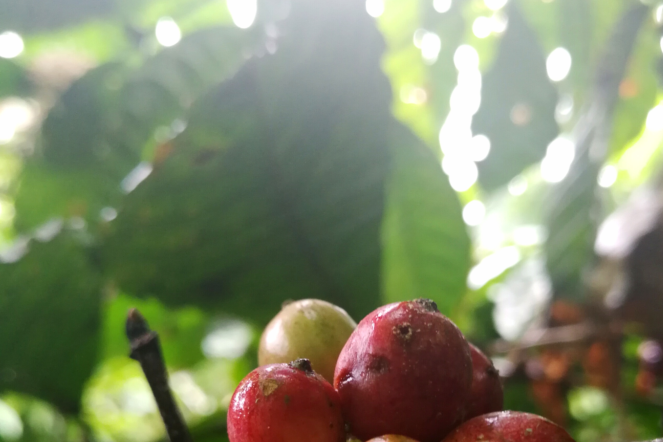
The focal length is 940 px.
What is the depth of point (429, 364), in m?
0.08
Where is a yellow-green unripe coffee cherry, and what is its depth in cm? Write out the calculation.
Pixel: (306, 335)
Edge pixels: (259, 346), (355, 324)
Apparent span = √((355 − 259)² + (346 − 324)²) = 98 px
True span ≈ 1.0 cm
Distance = focal length × true span ÷ apparent span = 940 × 1.0 ÷ 98 = 9.6 cm
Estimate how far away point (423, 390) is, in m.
0.08
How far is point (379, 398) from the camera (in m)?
0.08
